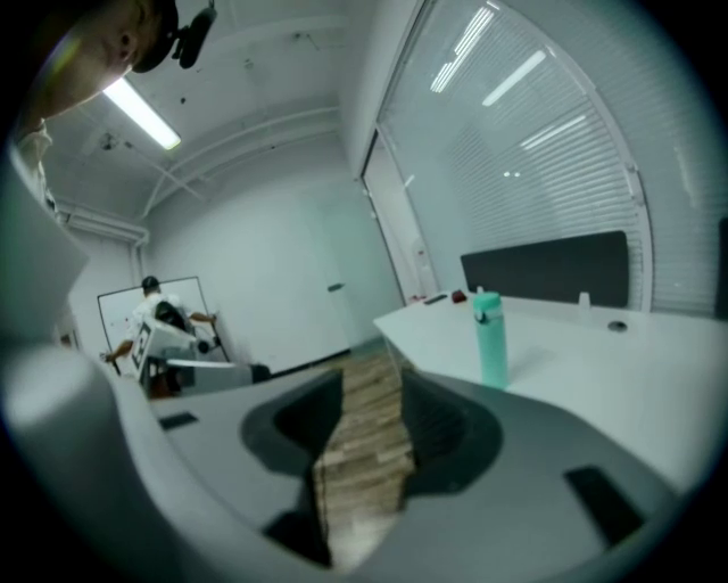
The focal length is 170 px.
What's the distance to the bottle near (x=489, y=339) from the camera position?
0.30 metres.
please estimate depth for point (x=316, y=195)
2.18 metres.
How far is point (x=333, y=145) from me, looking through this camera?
2.42 metres.
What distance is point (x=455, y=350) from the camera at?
0.53 metres.
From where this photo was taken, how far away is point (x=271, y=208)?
2.28 metres.
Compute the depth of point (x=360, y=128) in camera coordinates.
1.61 metres.
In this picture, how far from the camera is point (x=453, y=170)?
0.80 metres.
